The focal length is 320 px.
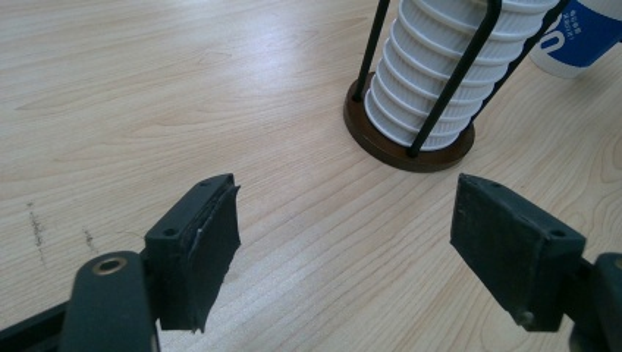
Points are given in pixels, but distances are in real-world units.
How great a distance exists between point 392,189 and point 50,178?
215 millimetres

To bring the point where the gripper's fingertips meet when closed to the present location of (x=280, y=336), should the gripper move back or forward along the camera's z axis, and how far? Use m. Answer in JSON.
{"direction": "forward", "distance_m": 0.045}

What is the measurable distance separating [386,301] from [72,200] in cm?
18.9

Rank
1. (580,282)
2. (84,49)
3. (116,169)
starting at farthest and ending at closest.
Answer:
1. (84,49)
2. (116,169)
3. (580,282)

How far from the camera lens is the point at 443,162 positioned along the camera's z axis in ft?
0.763

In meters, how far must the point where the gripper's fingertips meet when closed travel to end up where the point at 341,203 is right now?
0.098

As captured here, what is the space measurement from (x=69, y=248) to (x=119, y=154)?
65 mm

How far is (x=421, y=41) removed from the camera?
0.582 ft

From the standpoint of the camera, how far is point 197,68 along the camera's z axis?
26.5cm

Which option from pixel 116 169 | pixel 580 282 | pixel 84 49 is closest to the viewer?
pixel 580 282

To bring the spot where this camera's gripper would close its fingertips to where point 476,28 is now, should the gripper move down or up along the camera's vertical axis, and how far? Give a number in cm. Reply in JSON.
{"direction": "up", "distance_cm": 8.2}

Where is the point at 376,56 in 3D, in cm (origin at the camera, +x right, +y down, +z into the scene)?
(6.5, -12.0, 31.7)

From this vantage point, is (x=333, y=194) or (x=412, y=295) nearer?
(x=412, y=295)

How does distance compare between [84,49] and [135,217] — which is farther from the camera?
[84,49]

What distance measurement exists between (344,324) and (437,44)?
0.159 meters

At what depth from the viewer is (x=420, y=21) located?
17.5 centimetres

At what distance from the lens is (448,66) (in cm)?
17.9

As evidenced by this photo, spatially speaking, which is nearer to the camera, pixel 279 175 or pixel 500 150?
pixel 279 175

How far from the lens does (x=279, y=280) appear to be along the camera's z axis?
17.5cm

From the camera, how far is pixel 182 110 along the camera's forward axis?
235 mm

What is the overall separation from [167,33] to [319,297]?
0.264 m

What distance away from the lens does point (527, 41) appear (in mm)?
198

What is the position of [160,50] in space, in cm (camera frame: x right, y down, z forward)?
(-12.9, -10.8, 27.1)

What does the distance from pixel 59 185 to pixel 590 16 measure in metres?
0.464

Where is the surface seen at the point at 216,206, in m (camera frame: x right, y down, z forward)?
(-0.026, 0.008, 0.085)

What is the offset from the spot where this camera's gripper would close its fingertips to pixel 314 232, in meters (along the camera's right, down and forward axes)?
(-0.008, 0.027, 0.081)

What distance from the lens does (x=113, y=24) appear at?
0.928ft
